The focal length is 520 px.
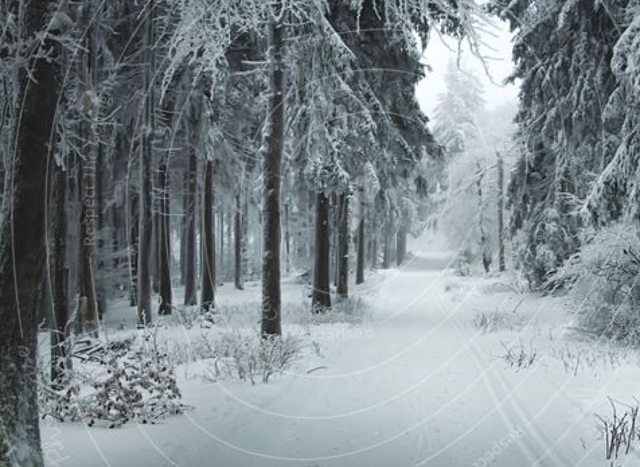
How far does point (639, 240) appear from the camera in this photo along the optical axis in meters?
8.53

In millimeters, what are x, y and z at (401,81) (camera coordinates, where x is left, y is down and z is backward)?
(-2611, -4819, -16322)

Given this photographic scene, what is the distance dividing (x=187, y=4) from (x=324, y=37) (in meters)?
6.26

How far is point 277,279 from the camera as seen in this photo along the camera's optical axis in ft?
34.7

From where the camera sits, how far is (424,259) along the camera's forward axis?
52.1 meters

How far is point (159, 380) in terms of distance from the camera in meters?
6.22

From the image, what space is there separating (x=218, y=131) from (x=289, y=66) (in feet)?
18.9

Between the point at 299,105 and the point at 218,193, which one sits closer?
the point at 299,105

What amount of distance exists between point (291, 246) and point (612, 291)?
119ft

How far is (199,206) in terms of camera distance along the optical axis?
2108 centimetres

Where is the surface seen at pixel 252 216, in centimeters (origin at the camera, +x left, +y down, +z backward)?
(494, -130, -3925)

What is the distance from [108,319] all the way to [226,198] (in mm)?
8516

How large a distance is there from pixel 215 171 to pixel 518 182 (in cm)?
1239

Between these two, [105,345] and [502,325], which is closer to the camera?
[105,345]

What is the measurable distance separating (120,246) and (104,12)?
15025 mm

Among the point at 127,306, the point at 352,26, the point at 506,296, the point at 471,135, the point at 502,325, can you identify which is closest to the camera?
the point at 502,325

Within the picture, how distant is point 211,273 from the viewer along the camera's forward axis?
1829 cm

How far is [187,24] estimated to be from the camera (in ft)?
18.1

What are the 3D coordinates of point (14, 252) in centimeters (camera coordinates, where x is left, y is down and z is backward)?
(247, 15, -446)

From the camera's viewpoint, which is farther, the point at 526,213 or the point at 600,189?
the point at 526,213

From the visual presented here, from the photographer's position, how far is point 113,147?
16.4 m

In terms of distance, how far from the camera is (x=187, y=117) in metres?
16.4

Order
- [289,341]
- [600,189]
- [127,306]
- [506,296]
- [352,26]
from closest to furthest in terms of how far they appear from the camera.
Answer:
[600,189], [289,341], [352,26], [506,296], [127,306]
